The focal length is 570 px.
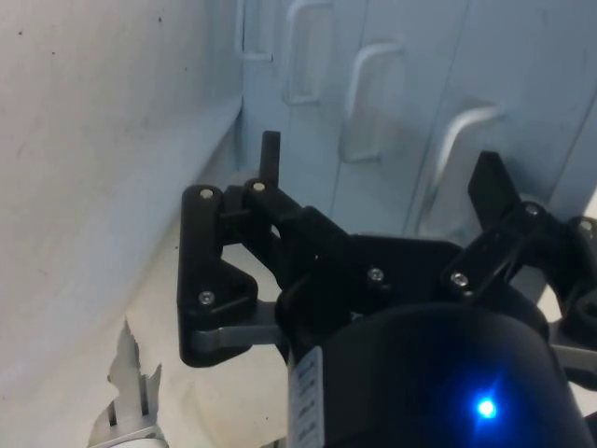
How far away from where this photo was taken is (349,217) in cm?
37.3

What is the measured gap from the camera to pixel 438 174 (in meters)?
0.243

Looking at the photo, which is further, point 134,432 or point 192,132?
point 134,432

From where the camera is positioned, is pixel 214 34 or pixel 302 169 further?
pixel 214 34

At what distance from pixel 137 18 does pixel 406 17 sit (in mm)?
238

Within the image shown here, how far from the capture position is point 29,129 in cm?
44.5

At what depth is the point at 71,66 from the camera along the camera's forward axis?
1.414ft

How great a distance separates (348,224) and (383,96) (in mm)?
100

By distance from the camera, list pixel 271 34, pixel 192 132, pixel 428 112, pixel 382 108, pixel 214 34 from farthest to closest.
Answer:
pixel 192 132
pixel 214 34
pixel 271 34
pixel 382 108
pixel 428 112

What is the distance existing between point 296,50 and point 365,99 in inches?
3.38

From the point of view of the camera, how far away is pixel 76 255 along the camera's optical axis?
1.738 ft

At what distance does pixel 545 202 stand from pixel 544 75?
0.158 feet

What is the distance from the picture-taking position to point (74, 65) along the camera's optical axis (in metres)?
0.432

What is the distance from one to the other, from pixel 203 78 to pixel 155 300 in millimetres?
250

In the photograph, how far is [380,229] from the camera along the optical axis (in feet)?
1.119

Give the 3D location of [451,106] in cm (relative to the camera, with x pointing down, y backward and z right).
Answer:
(-5.9, -26.3, 7.0)

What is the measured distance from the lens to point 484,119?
0.233m

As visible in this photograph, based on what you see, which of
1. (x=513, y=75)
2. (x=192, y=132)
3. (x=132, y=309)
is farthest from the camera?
(x=132, y=309)

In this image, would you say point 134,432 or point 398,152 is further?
point 134,432

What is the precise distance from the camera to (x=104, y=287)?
56.0cm

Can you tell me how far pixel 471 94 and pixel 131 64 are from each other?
0.298m

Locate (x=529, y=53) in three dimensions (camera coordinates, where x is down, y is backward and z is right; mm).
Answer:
(-69, -218, 87)

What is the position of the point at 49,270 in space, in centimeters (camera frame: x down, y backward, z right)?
(3.3, -52.9, -23.2)
